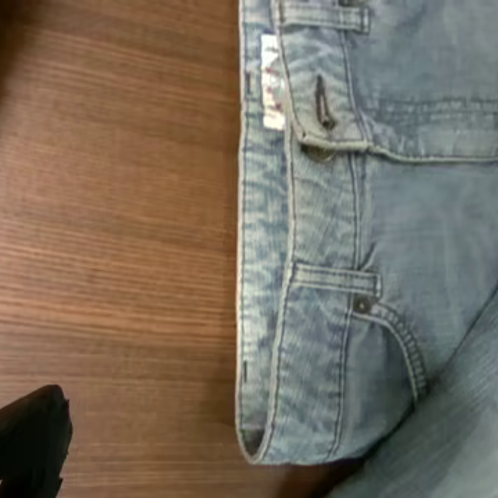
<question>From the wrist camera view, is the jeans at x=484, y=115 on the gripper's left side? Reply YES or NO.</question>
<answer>NO.</answer>
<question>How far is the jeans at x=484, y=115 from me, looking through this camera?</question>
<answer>10.6 inches.</answer>
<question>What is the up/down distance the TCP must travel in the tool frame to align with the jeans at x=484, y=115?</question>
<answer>Up by 1.1 inches.</answer>
